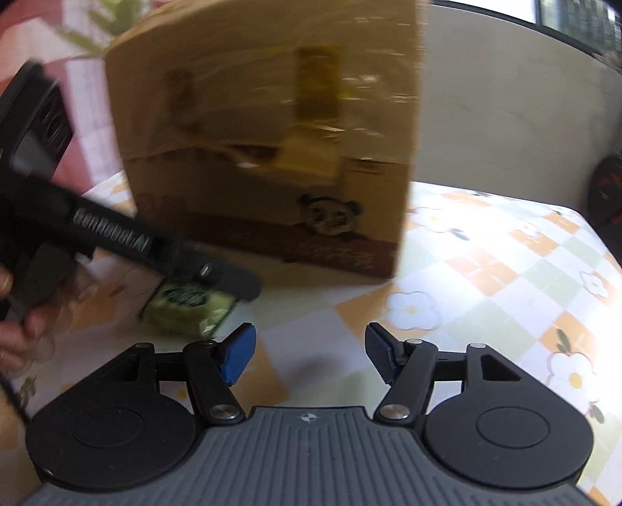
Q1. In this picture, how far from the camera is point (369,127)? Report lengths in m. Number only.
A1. 0.164

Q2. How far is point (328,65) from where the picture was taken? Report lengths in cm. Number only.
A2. 14.7

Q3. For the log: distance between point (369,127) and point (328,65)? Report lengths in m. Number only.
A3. 0.047

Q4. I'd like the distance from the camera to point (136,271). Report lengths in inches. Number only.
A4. 9.7

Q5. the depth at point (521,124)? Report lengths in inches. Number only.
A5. 39.9

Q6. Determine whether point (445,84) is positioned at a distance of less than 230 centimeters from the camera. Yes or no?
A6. Yes

